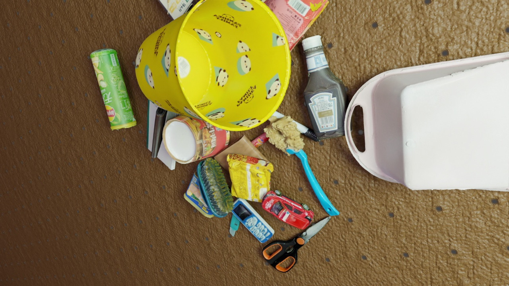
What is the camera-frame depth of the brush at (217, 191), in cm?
86.8
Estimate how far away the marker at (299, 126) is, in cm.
77.2
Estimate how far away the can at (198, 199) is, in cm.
94.6
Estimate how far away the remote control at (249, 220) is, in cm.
90.2
